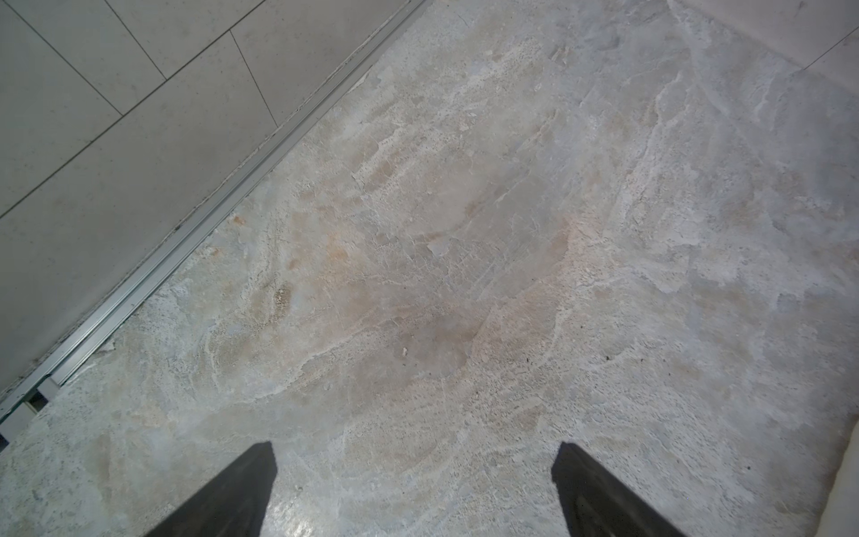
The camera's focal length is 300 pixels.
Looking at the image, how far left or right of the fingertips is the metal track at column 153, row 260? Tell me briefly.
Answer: Close to 21.3 cm to the left.
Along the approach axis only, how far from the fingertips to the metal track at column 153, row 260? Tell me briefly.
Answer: 16.3 cm in the pointing direction.
